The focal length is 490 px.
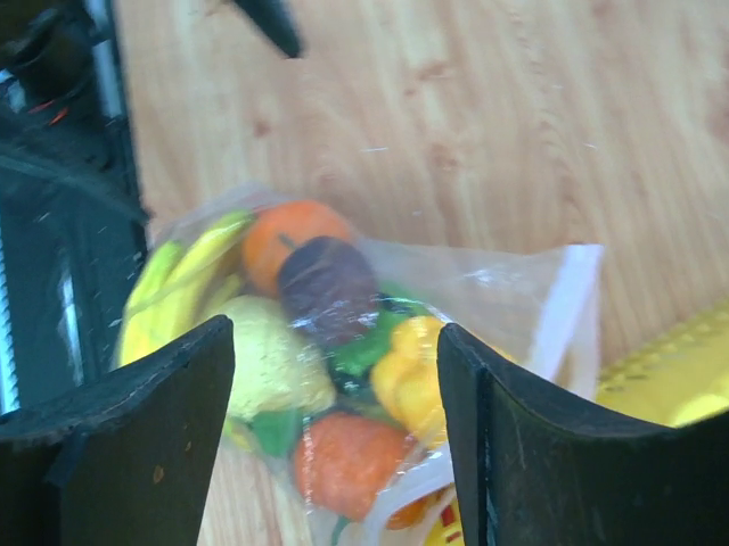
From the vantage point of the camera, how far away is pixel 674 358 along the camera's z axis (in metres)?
0.32

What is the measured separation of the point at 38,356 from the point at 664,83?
2.025 ft

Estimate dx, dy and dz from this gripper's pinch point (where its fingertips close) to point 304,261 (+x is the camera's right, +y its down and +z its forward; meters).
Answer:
(-0.025, -0.024, 0.131)

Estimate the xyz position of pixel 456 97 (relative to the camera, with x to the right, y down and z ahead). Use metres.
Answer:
(0.085, -0.164, 0.456)

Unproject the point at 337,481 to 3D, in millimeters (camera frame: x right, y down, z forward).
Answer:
(-14, 109, 255)

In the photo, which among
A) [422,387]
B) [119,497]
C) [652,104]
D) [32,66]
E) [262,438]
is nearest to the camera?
[119,497]

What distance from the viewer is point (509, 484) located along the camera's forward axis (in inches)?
3.08

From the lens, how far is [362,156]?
0.44 m

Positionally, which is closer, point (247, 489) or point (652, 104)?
point (247, 489)

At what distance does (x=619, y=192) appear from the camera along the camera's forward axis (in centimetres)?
44.5

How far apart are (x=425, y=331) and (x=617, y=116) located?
12.99 inches

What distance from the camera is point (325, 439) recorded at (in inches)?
10.52

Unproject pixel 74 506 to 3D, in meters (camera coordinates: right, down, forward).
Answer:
(-0.040, 0.032, 0.065)

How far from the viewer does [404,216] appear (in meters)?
0.44

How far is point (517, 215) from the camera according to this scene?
0.44 m

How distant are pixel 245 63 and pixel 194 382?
418 millimetres

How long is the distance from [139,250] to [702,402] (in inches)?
16.08

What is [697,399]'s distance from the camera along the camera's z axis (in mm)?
179

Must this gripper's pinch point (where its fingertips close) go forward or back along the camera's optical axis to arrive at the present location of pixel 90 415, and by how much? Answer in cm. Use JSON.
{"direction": "back", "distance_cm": 7.5}

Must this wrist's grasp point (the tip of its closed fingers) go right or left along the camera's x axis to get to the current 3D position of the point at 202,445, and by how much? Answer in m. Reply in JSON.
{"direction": "left", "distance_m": 0.030}

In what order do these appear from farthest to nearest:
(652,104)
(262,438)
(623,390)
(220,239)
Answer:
(652,104), (220,239), (623,390), (262,438)

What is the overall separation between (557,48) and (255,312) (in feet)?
1.28

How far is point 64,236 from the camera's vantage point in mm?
421

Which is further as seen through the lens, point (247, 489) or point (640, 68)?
point (640, 68)

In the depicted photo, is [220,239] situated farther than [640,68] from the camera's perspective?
No

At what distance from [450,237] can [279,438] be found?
0.24 m

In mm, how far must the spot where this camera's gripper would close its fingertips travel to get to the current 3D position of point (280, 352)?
127
